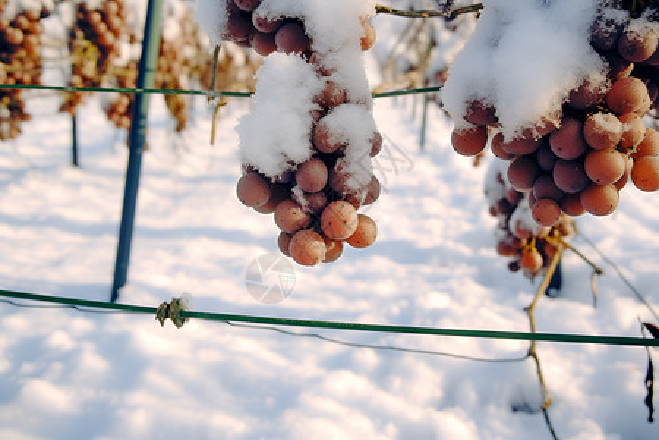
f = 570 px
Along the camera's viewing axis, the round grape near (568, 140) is 18.2 centimetres out.
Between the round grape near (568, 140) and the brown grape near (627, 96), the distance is 2.1 centimetres.
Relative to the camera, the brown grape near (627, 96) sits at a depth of 17.6 centimetres.
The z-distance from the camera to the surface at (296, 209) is 20.0 centimetres.
